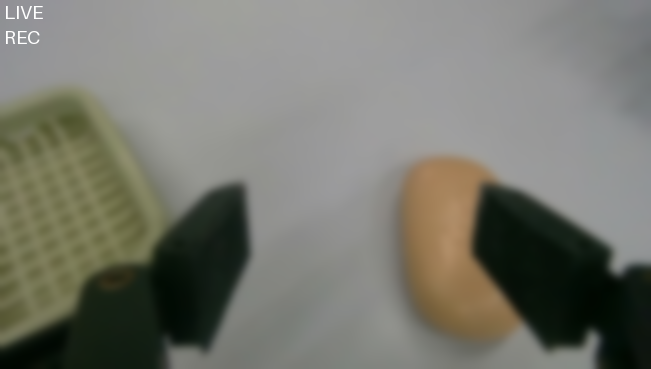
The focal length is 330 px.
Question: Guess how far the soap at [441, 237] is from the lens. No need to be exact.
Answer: The camera is 15 cm from the soap at [441, 237].

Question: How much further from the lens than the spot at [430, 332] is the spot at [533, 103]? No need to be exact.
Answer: 9 cm farther.

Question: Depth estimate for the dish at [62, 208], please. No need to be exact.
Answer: That's 16 cm.

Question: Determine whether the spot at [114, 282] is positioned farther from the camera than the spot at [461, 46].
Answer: No.

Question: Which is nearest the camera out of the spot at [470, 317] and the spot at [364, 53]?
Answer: I'd say the spot at [470, 317].

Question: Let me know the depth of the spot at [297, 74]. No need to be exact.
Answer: Roughly 24 cm from the viewpoint.

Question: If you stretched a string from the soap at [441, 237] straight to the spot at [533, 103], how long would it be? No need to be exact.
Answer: Straight line: 15 cm.

